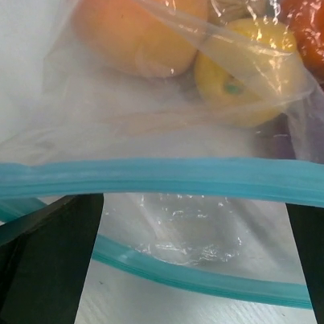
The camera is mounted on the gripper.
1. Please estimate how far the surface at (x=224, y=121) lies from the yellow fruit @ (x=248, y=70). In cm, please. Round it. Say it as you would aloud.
Four centimetres.
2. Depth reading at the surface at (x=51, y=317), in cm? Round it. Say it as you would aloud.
Ten centimetres.
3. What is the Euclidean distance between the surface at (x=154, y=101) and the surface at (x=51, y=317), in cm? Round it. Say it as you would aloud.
Thirteen centimetres.
